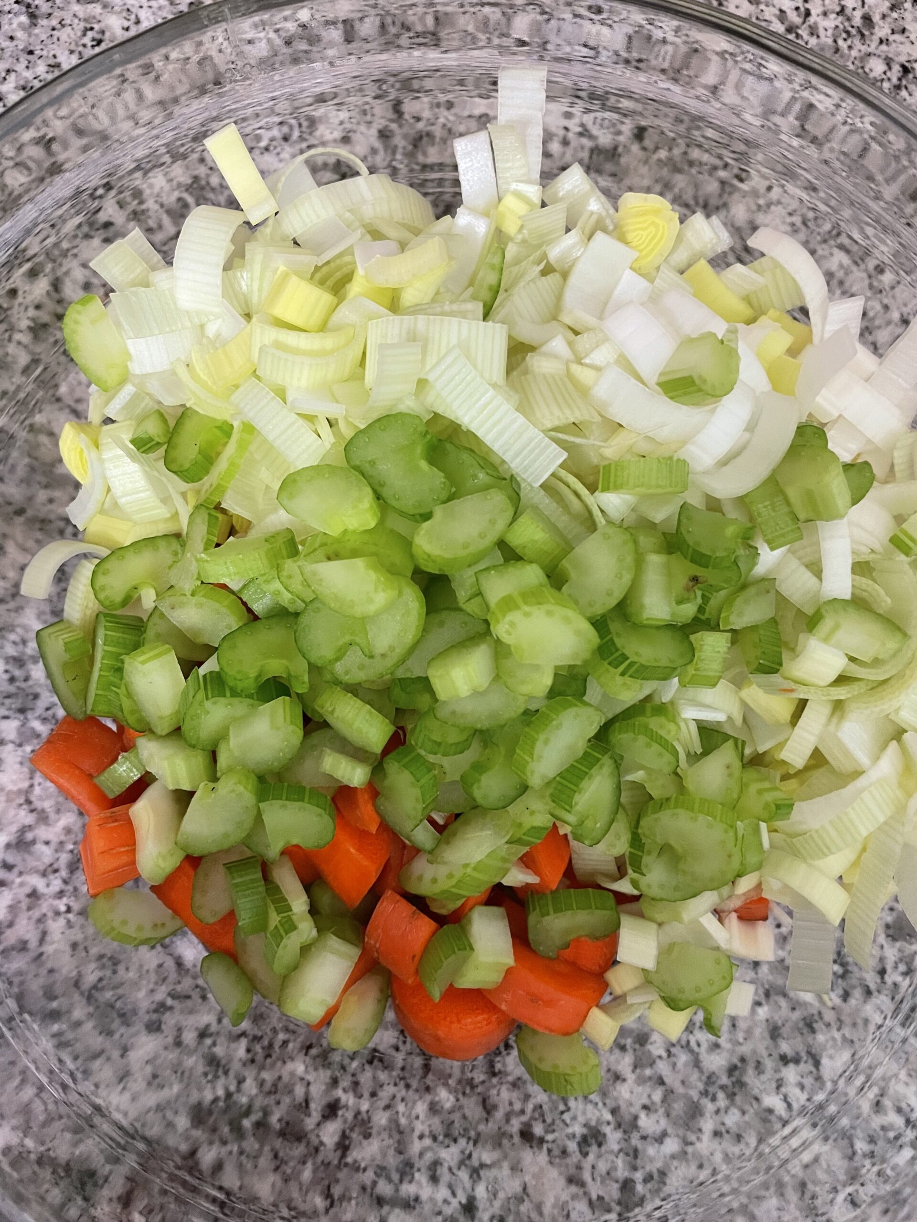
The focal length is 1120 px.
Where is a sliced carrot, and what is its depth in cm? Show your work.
Position in the image: (450, 1020)
Opposite edges: (391, 1000), (505, 1037)
Size in the image = sqrt((505 - 391)^2 + (1037 - 1000)^2) = 120 px
Real size ≈ 3.0 cm
Distance = focal length * real size / size in the image = 1120 * 3.0 / 120 = 28.0 cm
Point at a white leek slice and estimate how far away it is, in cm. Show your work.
Position in the image: (873, 887)
Opposite edges: (854, 957), (901, 795)
Size in the image = sqrt((901 - 854)^2 + (957 - 795)^2) = 169 px
Real size ≈ 4.1 cm
Distance = focal length * real size / size in the image = 1120 * 4.1 / 169 = 27.2 cm
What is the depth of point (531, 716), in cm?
24.3
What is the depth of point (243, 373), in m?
0.255
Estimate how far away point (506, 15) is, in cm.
28.8
